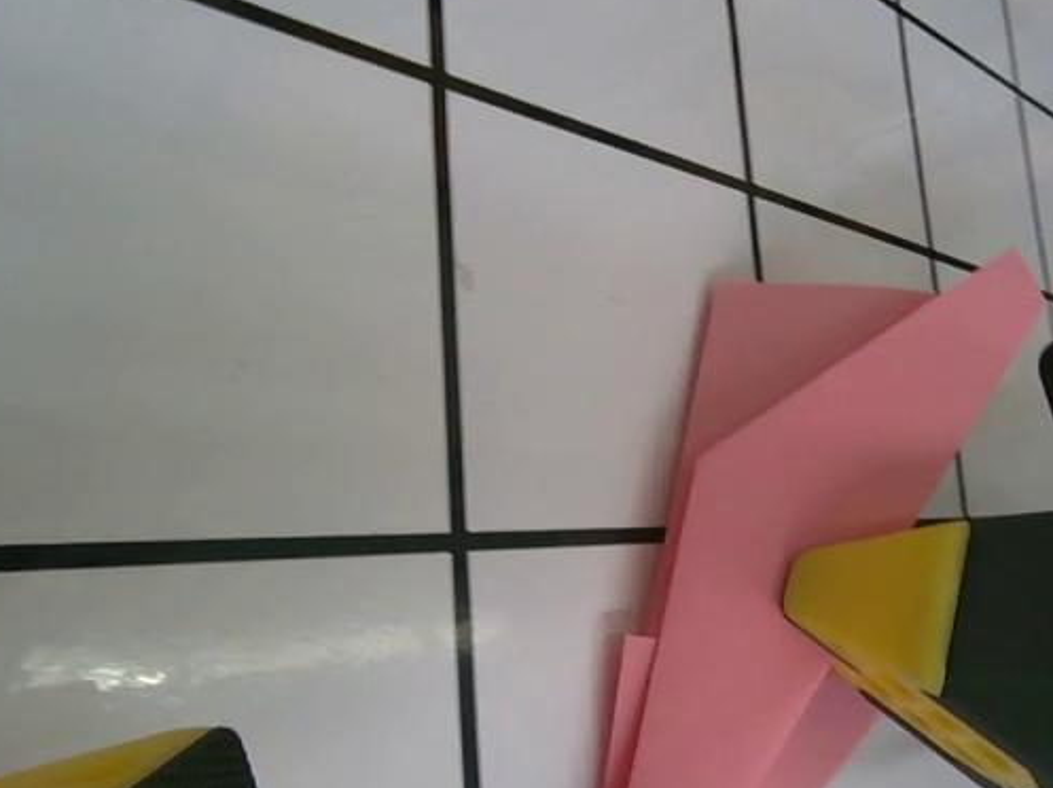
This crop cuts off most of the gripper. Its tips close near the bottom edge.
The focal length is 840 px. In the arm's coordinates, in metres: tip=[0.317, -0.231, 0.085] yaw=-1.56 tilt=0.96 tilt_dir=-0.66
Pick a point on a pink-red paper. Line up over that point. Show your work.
Pink-red paper: pixel (840, 397)
Spot straight below the gripper: (369, 729)
Error right in the picture: about 0.100 m
Error up in the picture: about 0.076 m
Picture right, in the arm's axes = (cos(yaw), sin(yaw)) = (cos(-1.56), sin(-1.56)) = (0.011, -1.000)
Picture up, in the arm's axes = (-sin(yaw), cos(yaw)) = (1.000, 0.011)
Move = error right * picture right + error up * picture up = 0.100 * (0.011, -1.000) + 0.076 * (1.000, 0.011) = (0.077, -0.099) m
Goal = tip + move = (0.317, -0.231) + (0.077, -0.099) = (0.394, -0.330) m
Length of the move = sqrt(0.077^2 + (-0.099)^2) = 0.125 m
Lined up before the move (within 0.02 m)? 0.125 >= 0.02, so no
